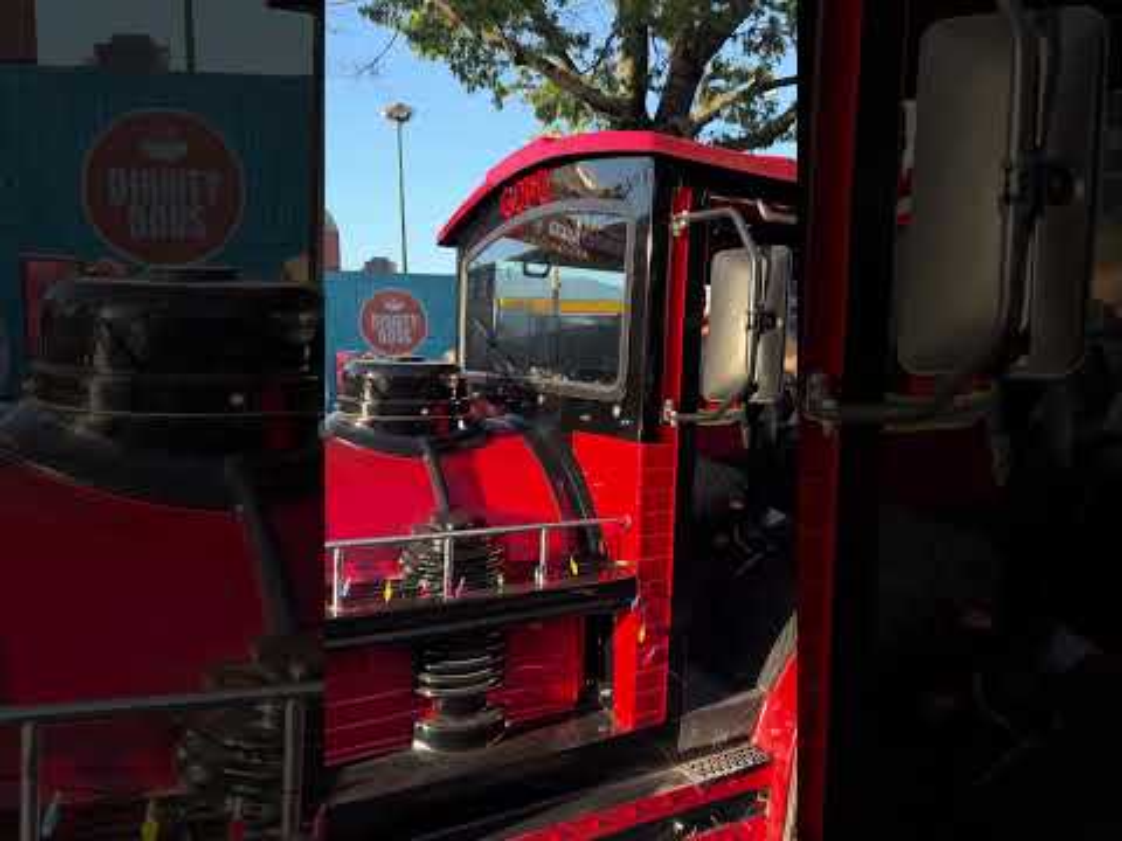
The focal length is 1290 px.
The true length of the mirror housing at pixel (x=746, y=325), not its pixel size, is 37 centimeters.
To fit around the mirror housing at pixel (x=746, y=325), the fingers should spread 19 centimeters.
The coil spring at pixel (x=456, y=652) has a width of 23 centimeters.
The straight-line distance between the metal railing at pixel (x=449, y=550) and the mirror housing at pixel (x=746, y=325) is 95 centimeters.
